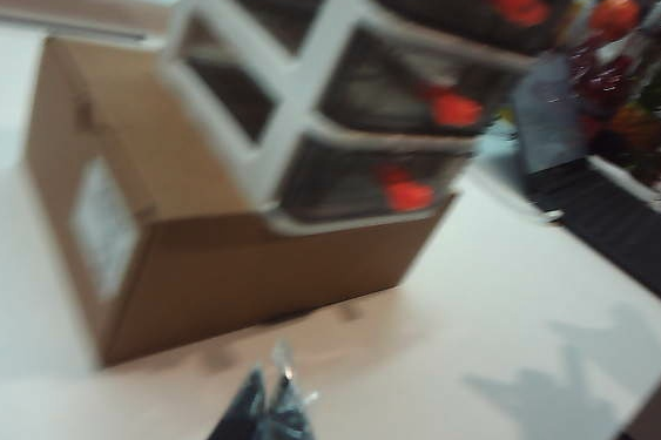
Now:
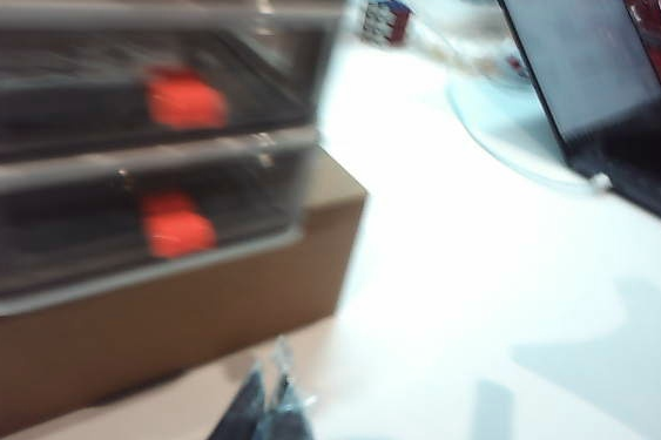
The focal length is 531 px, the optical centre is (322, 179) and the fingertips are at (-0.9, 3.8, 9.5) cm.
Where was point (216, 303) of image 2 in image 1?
[356, 259]
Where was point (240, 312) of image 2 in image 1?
[360, 270]
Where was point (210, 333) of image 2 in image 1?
[338, 283]
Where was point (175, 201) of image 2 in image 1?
[404, 175]
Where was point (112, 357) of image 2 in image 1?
[288, 287]
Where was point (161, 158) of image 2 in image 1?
[419, 144]
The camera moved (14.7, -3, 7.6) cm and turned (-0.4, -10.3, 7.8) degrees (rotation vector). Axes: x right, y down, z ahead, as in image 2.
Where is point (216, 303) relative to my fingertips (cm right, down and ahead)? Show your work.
Same point in image 1: (356, 259)
Lens distortion: small
Corrected for the turn = (356, 259) rotated by (0.4, 10.3, -7.8) degrees = (464, 245)
Parallax in x = 464 - 216 = 248 px
Pixels from centre = 464 - 322 = 142 px
Depth = (focal length · move right - pixels from centre · move ahead) / parallax = (531 · 14.7 - 142 · 7.6) / 248 = (7805.7 - 1079.2) / 248 = 6726.5 / 248 = 27.1 cm
Right of the camera = (x - centre x) · depth / focal length = (216 - 322) · 27.1 / 531 = -5.4 cm
Down from the camera = (y - centre y) · depth / focal length = (303 - 179) · 27.1 / 531 = 6.3 cm
From the fingertips = (right, down, depth) - fingertips = (-5.4, 6.3, 27.1) - (-0.9, 3.8, 9.5) = (-4.5, 2.5, 17.6) cm
Between the fingers? no
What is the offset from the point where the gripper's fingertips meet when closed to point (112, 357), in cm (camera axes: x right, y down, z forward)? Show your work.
Same point in image 1: (288, 287)
Lens distortion: small
Corrected for the turn = (288, 287) rotated by (0.4, 10.3, -7.8) degrees = (398, 281)
Parallax in x = 398 - 112 = 286 px
Pixels from centre = 398 - 322 = 76 px
Depth = (focal length · move right - pixels from centre · move ahead) / parallax = (531 · 14.7 - 76 · 7.6) / 286 = (7805.7 - 577.6) / 286 = 7228.1 / 286 = 25.3 cm
Right of the camera = (x - centre x) · depth / focal length = (112 - 322) · 25.3 / 531 = -10.0 cm
Down from the camera = (y - centre y) · depth / focal length = (357 - 179) · 25.3 / 531 = 8.5 cm
From the fingertips = (right, down, depth) - fingertips = (-10.0, 8.5, 25.3) - (-0.9, 3.8, 9.5) = (-9.1, 4.7, 15.8) cm
Between the fingers? no
